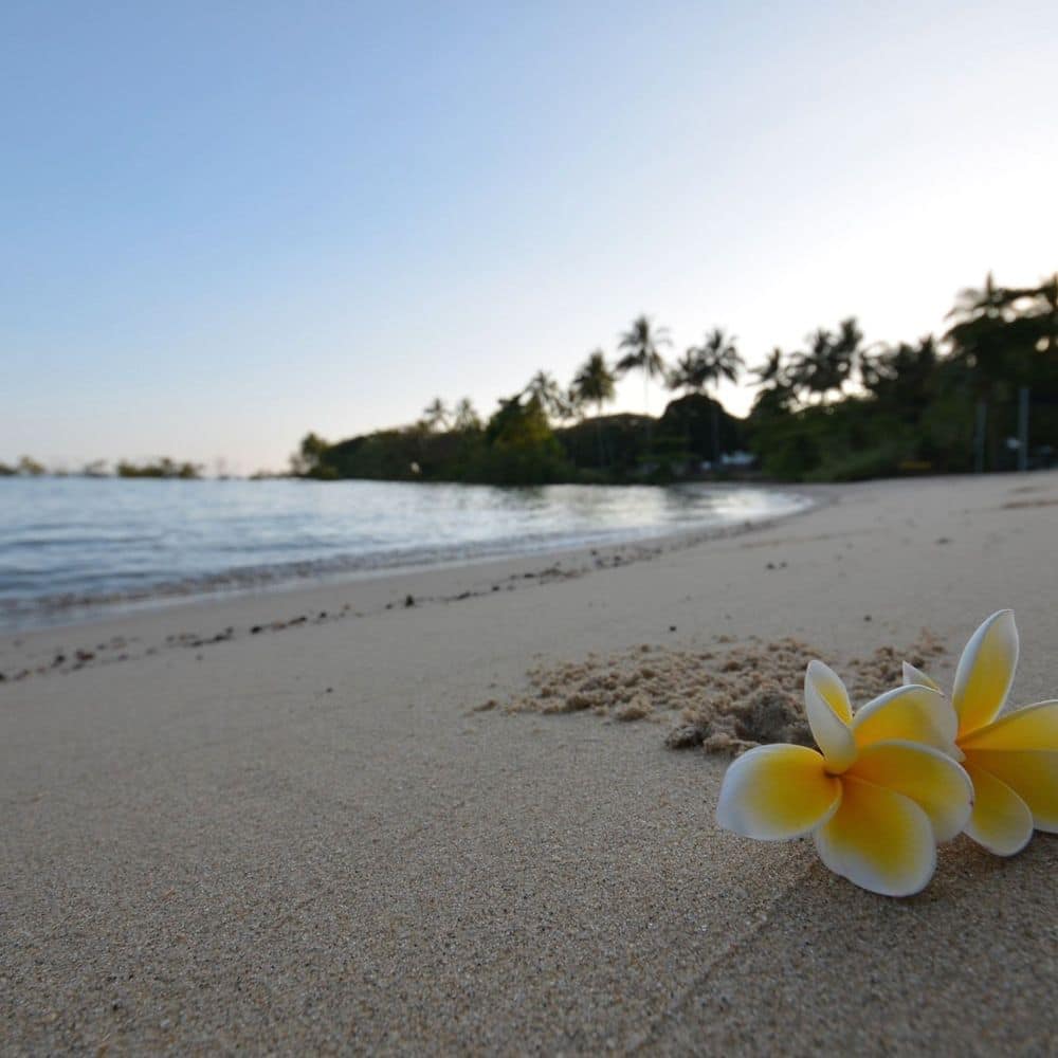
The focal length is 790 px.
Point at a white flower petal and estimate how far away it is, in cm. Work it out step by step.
Location: (878, 840)
Endpoints: (838, 806), (928, 881)
Size in pixels = sqrt((928 - 838)**2 + (881 - 806)**2) = 117 px
True size ~ 3.3 cm
Depth = focal length * true size / size in pixels = 790 * 3.3 / 117 = 22.3 cm
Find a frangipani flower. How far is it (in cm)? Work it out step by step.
Location: (858, 784)
Endpoints: (721, 788), (970, 786)
Size in pixels = sqrt((970 - 721)**2 + (788 - 786)**2) = 249 px
True size ~ 7.0 cm
Depth = focal length * true size / size in pixels = 790 * 7.0 / 249 = 22.2 cm
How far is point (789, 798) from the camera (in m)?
0.223
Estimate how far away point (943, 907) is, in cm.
21.9
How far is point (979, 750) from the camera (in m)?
0.237
